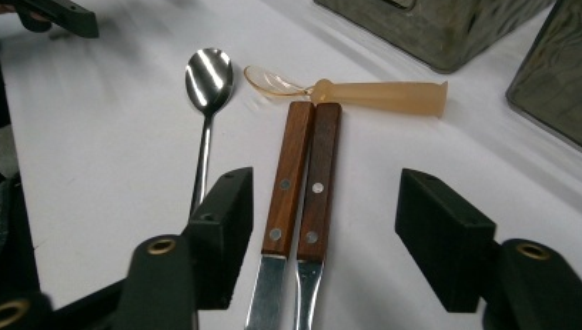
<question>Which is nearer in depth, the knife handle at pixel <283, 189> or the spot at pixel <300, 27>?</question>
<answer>The nearer to the camera, of the knife handle at pixel <283, 189> and the spot at pixel <300, 27>, is the knife handle at pixel <283, 189>.</answer>
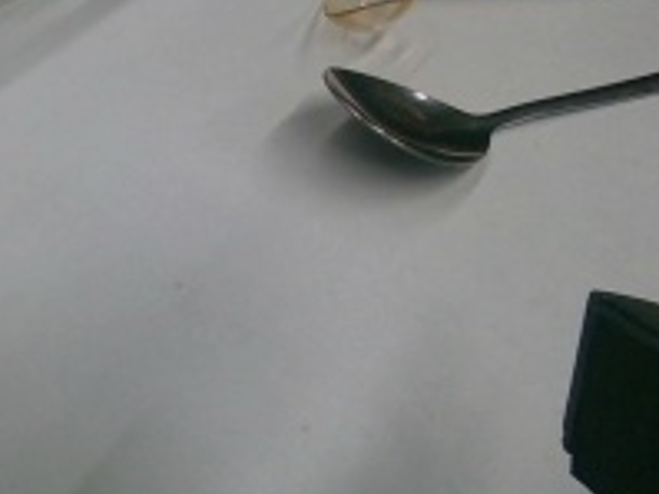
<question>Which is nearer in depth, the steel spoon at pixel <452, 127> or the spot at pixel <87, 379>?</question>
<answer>The nearer to the camera, of the steel spoon at pixel <452, 127> and the spot at pixel <87, 379>, is the spot at pixel <87, 379>.</answer>
